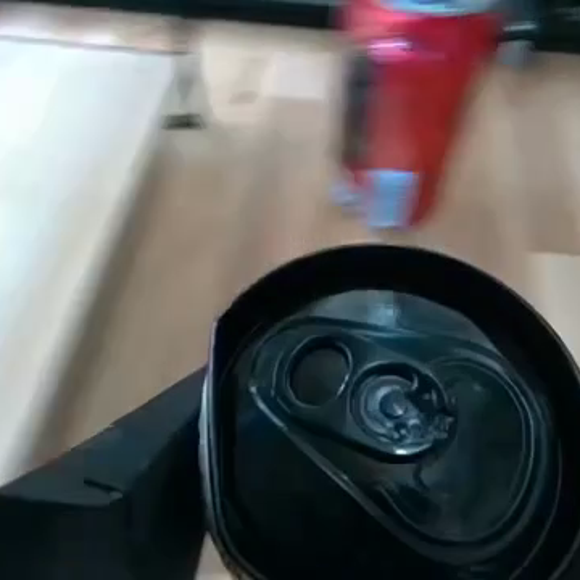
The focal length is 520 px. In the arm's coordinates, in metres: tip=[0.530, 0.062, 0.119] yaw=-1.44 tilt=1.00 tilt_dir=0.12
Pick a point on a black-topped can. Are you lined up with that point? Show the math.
Black-topped can: at (397, 410)
Where the gripper would land if it went straight down: (367, 385)
Gap right in the image ≈ 0.002 m
Gap up in the image ≈ -0.017 m
Image right, in the arm's axes = (cos(yaw), sin(yaw)) = (cos(-1.44), sin(-1.44)) = (0.130, -0.991)
Image up, in the arm's axes = (-sin(yaw), cos(yaw)) = (0.991, 0.130)
Move = gap right * image right + gap up * image up = 0.002 * (0.130, -0.991) + (-0.017) * (0.991, 0.130) = (-0.017, -0.004) m
New position = tip + move = (0.530, 0.062) + (-0.017, -0.004) = (0.513, 0.058) m
Length of the move = sqrt((-0.017)^2 + (-0.004)^2) = 0.017 m
Lined up (within 0.02 m)? 0.017 < 0.02, so yes
